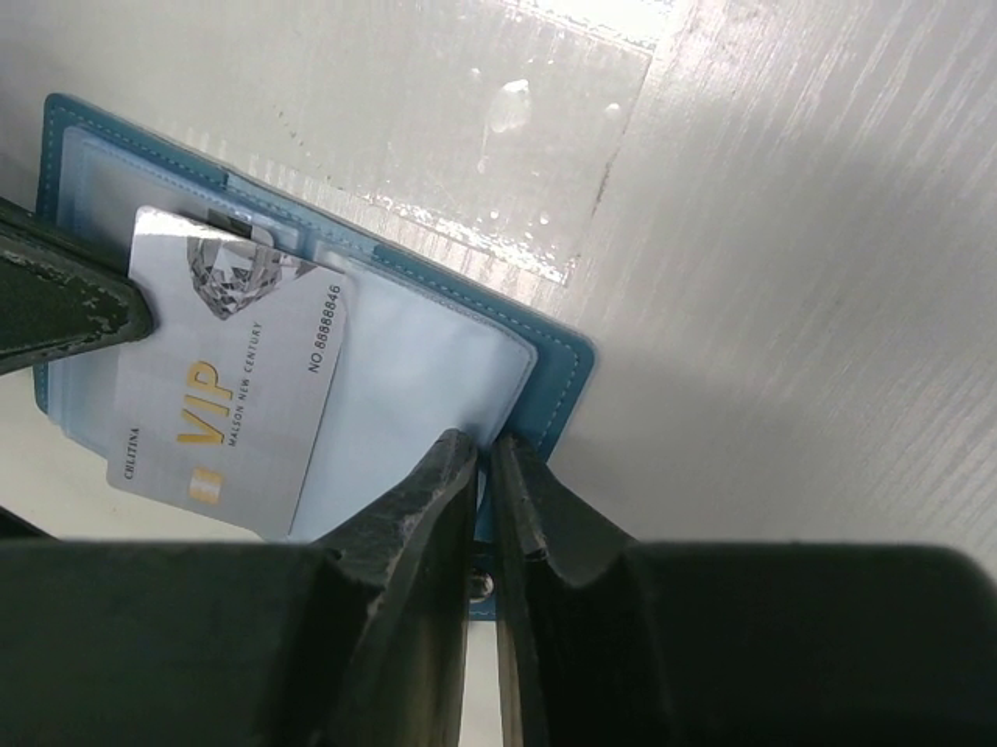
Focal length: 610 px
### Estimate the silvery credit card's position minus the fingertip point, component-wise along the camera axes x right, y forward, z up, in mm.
(-71, 12, 13)

